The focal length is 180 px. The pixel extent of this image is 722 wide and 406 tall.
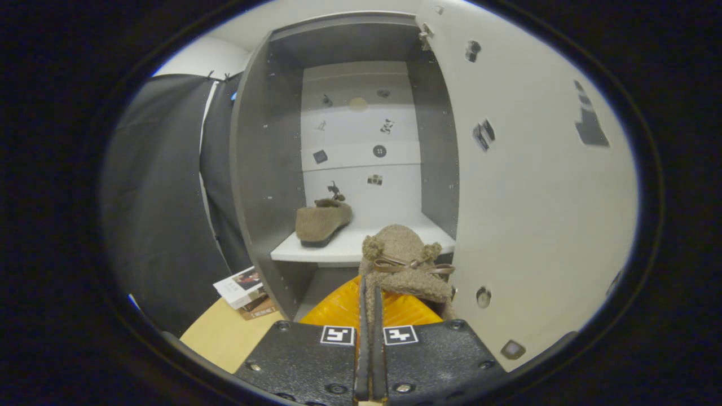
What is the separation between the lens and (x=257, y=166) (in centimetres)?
15.6

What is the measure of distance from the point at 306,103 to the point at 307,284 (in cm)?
34.3

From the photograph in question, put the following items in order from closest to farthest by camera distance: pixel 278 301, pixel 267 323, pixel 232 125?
1. pixel 232 125
2. pixel 278 301
3. pixel 267 323

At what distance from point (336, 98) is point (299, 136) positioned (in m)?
0.098

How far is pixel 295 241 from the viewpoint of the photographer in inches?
7.75

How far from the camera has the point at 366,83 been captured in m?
0.246

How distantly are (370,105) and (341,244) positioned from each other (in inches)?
9.79

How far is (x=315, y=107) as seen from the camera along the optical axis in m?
0.257

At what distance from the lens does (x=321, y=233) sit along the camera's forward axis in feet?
0.563

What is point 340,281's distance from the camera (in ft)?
0.872

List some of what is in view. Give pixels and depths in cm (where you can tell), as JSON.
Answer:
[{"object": "light wooden floor", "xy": [220, 338]}, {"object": "shoe cabinet", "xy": [256, 186], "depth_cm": 15.5}, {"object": "white shelf", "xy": [344, 248], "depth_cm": 18.0}]

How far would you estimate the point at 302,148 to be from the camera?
0.271 meters

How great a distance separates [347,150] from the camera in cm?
27.1

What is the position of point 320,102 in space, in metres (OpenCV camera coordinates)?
(-0.079, -0.203, 0.254)

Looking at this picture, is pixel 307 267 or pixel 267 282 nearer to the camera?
pixel 267 282

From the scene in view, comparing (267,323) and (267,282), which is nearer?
(267,282)

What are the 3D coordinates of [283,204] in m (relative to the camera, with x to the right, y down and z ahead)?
(-0.103, -0.002, 0.209)

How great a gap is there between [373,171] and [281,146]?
14.4 centimetres
